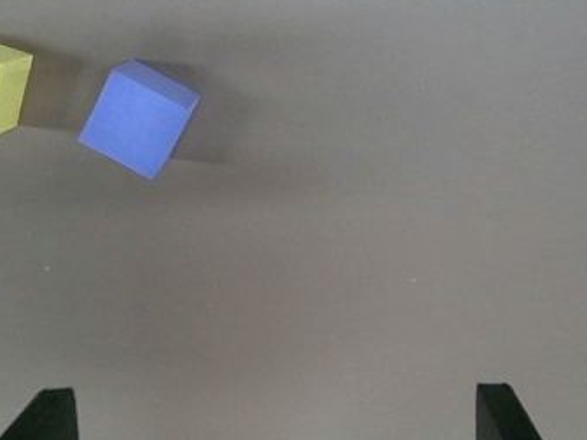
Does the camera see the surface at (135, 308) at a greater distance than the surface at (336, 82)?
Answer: yes
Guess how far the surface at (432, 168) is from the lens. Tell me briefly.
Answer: 0.54 m or so.
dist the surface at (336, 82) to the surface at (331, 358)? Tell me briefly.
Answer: 0.25 m
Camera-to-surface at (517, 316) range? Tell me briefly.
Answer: Depth: 0.59 m.
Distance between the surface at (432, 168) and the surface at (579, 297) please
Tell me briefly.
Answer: ~0.18 m
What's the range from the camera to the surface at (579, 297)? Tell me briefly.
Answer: That's 0.58 m.
